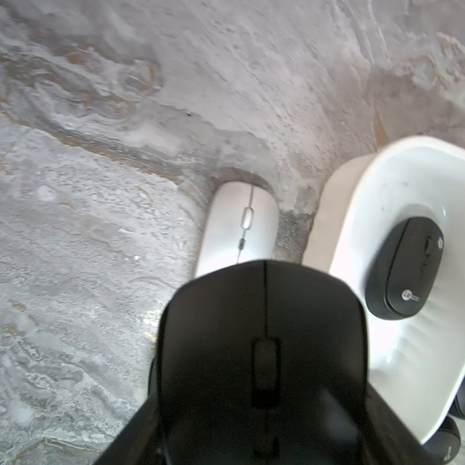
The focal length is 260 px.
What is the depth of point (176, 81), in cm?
17.9
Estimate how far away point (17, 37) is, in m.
0.154
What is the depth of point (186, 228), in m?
0.206
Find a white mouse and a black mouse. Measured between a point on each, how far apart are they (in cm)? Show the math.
White mouse: at (241, 229), depth ≈ 19.3 cm
Black mouse: at (403, 270), depth ≈ 22.9 cm
Gap across the image ≈ 14.4 cm
Depth gap = 22.9 - 19.3 = 3.6 cm
Distance = √(gap across the image² + depth gap²) = √(14.4² + 3.6²) = 14.8 cm
